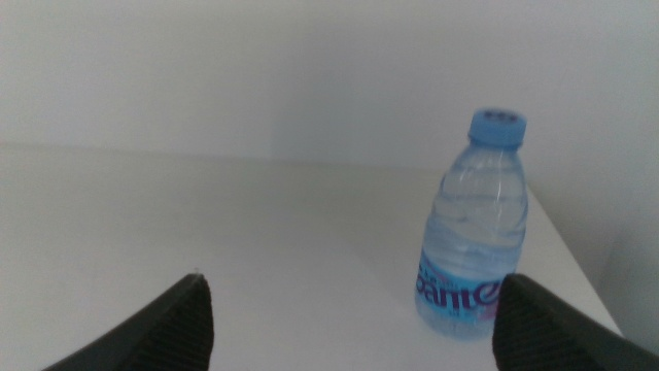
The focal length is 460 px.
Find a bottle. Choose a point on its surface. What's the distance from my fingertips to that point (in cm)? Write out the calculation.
Where the fingertips would meet: pixel (351, 314), depth ~ 11.9 cm
Bottle: pixel (477, 217), depth ~ 30.4 cm
Forward = object depth - fingertip depth = 30.4 - 11.9 = 18.5 cm
Right of the fingertips ~ 9.3 cm
Down from the fingertips ~ -1.3 cm
Distance = sqrt(forward**2 + right**2 + down**2) = sqrt(18.5**2 + 9.3**2 + (-1.3)**2) = 20.7 cm
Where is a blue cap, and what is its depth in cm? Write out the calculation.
Pixel: (497, 128)
Edge pixels: (471, 123), (524, 131)
Size in the image = sqrt((524 - 471)**2 + (131 - 123)**2) = 54 px
Actual size ~ 3.1 cm
Distance from the camera = focal length * actual size / size in the image = 460 * 3.1 / 54 = 26.4 cm
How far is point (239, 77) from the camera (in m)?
0.537
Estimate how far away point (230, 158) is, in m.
0.589
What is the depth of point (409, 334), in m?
0.345
